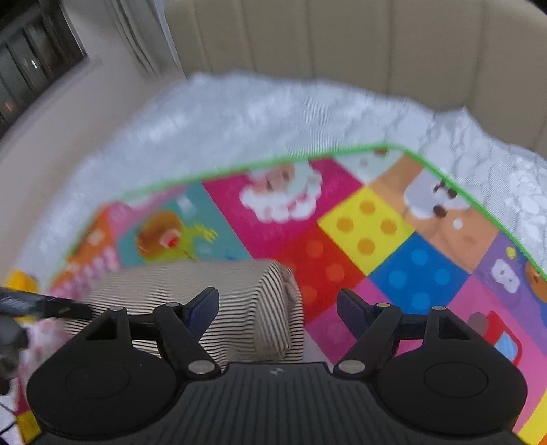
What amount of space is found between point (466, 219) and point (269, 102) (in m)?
0.463

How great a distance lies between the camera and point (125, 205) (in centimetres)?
42.8

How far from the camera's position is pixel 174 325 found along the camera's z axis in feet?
0.252

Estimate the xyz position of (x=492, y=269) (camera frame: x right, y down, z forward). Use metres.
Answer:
(0.269, 0.047, 0.229)

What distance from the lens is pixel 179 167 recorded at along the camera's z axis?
0.467 m

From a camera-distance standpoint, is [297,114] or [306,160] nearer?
[306,160]

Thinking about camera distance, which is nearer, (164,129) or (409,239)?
(409,239)

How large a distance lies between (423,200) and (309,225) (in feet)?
0.552

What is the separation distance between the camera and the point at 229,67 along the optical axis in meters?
0.643

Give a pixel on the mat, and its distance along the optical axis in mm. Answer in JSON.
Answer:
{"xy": [410, 267], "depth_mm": 275}

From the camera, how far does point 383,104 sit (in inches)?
17.78

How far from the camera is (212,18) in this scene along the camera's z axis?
515mm

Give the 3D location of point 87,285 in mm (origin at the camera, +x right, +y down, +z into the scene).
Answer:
(-326, 93, 347)

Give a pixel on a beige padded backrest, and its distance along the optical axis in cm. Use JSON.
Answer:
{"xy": [376, 51], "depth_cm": 39.3}

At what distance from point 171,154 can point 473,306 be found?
585 millimetres

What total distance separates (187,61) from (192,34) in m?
0.122

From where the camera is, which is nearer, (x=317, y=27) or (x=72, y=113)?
(x=317, y=27)

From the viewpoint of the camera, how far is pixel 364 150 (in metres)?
0.383

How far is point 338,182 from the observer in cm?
35.9
